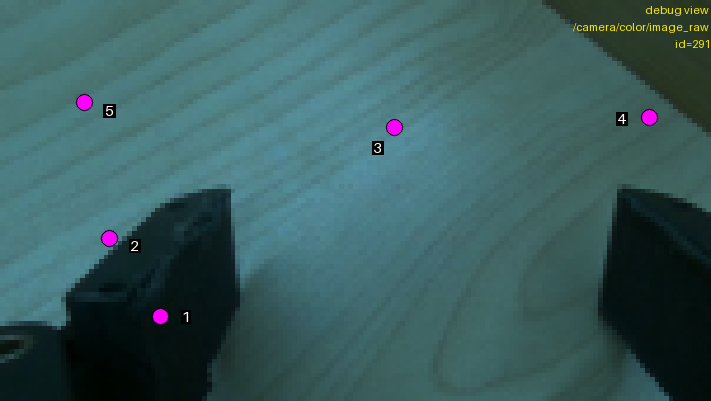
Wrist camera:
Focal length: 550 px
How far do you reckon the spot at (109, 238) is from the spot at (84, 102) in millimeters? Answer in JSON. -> {"estimate_mm": 36}
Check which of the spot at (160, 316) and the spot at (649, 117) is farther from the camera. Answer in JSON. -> {"estimate": "spot at (649, 117)"}
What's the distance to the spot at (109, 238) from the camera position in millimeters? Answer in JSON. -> {"estimate_mm": 111}
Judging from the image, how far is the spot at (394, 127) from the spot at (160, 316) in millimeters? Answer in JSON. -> {"estimate_mm": 70}
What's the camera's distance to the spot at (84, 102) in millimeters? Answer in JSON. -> {"estimate_mm": 128}
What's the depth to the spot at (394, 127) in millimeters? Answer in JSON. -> {"estimate_mm": 122}
